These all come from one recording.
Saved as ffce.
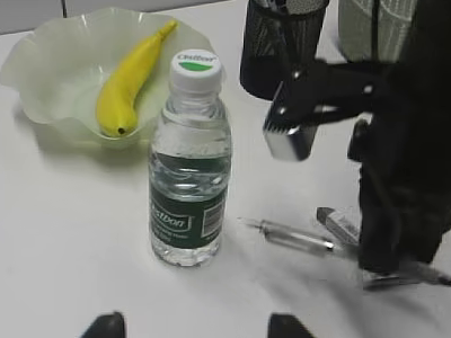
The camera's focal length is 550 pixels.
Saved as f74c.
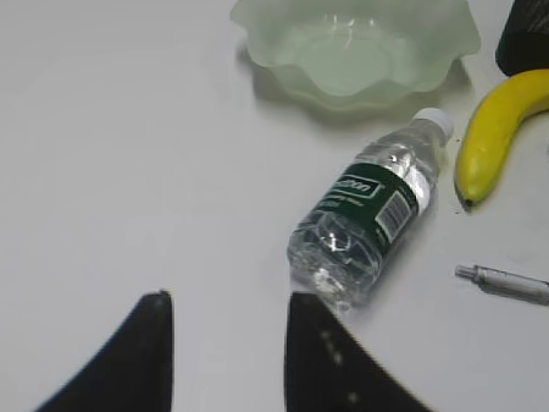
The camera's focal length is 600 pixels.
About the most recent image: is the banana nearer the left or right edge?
Right.
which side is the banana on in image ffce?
Left.
